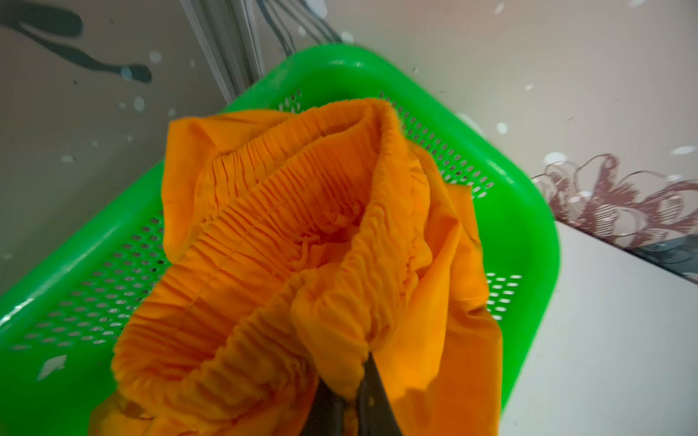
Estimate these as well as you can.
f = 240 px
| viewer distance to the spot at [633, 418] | 0.26 metres |
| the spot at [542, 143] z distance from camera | 0.25 metres |
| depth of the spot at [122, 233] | 0.16 metres |
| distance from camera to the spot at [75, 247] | 0.15 metres |
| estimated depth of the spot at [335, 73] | 0.21 metres |
